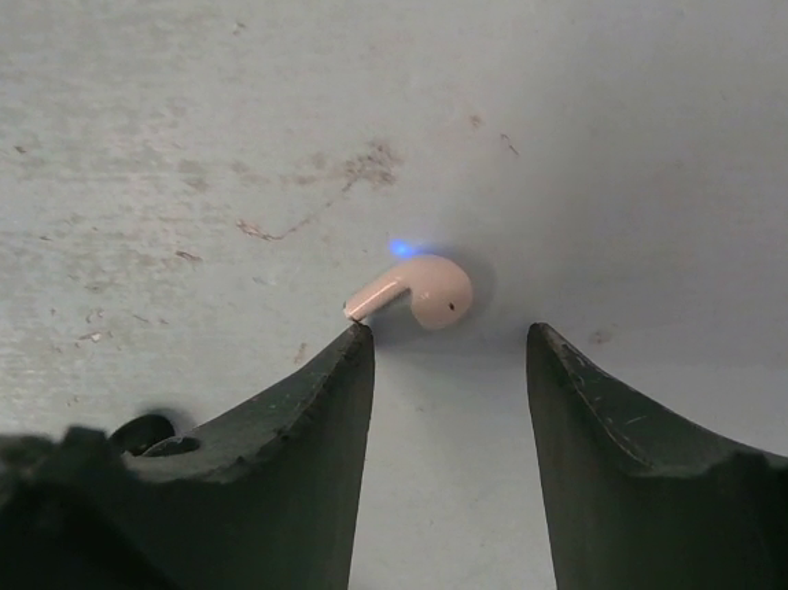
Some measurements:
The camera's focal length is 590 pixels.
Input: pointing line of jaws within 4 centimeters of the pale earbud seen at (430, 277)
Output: Yes
